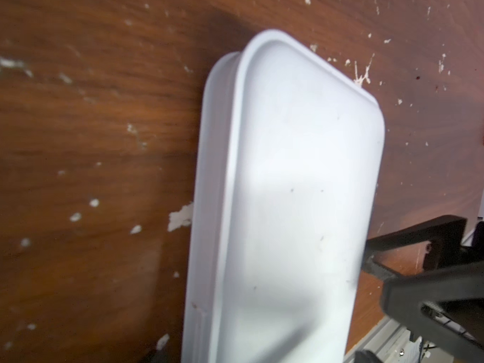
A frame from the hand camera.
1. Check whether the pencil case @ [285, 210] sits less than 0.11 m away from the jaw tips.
yes
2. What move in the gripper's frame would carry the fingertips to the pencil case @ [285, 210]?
right 0.010 m, up 0.050 m, forward 0.015 m
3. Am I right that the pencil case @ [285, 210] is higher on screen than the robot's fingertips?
yes
